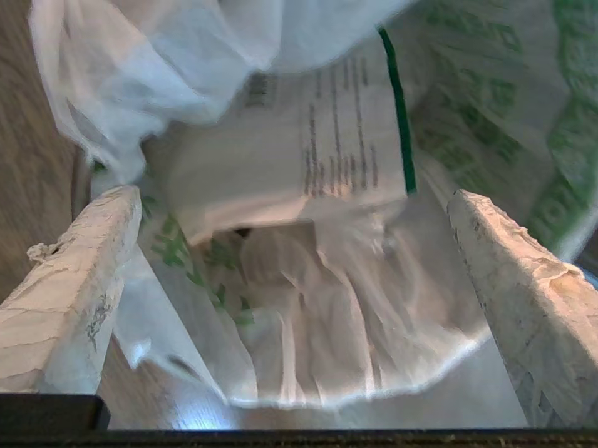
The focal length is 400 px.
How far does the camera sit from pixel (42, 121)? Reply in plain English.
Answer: It's about 38.0cm away.
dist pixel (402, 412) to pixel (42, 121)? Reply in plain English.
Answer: Around 76.9cm, point to point.
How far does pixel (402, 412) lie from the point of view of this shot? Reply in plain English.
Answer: That's 79.0cm.
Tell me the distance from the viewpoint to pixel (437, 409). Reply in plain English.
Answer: Around 83.0cm.
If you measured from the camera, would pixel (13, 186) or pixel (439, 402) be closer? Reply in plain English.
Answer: I'd say pixel (13, 186).
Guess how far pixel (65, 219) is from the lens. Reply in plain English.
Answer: Looks like 43.2cm.
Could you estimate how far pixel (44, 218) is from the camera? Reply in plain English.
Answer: Estimated at 42.3cm.
